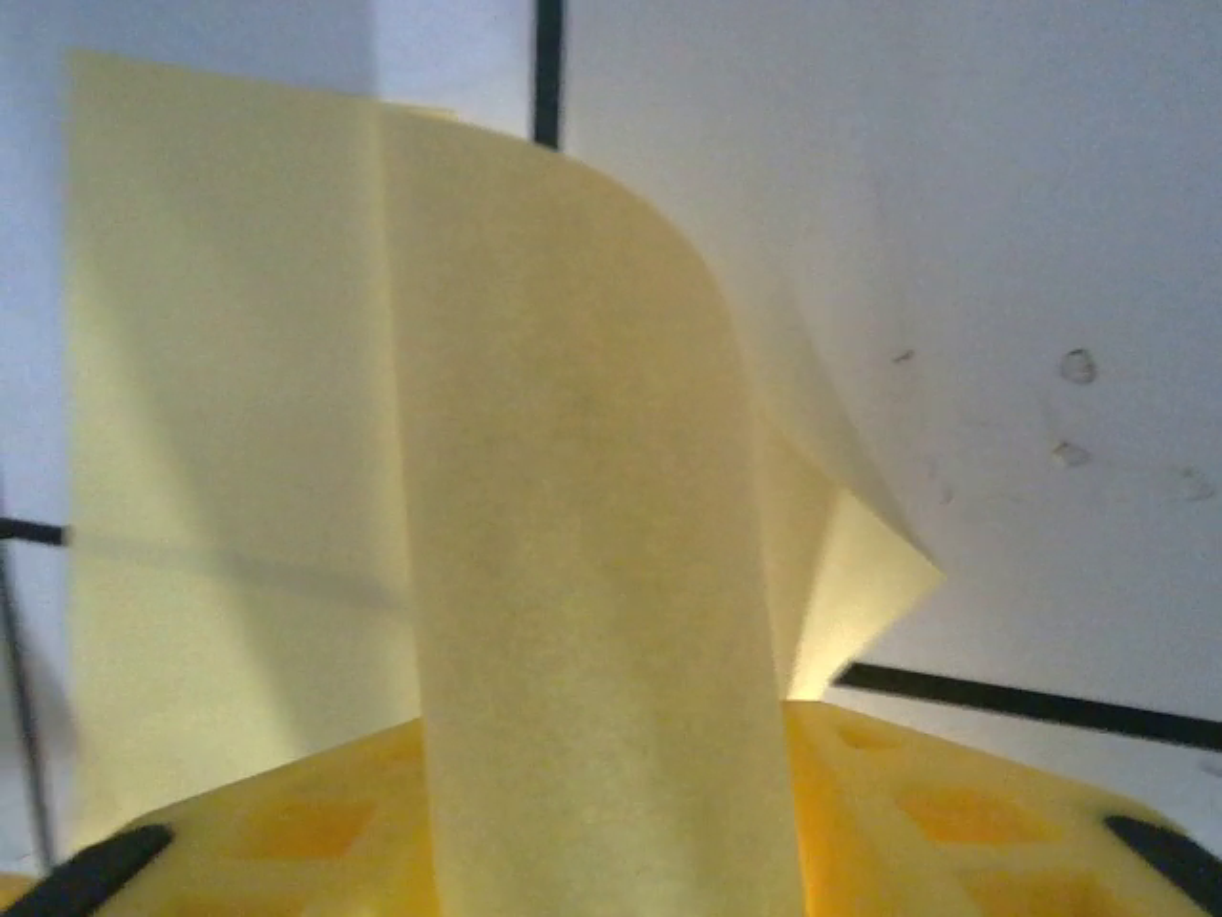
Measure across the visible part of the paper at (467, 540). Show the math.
Physical span ≈ 7.1 cm
Endpoints: (429, 776), (533, 147)
Span in pixels = √((533 − 429)² + (776 − 147)²) = 638 px
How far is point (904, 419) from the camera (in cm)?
8.8
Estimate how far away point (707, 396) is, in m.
0.088
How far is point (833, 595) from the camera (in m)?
0.093
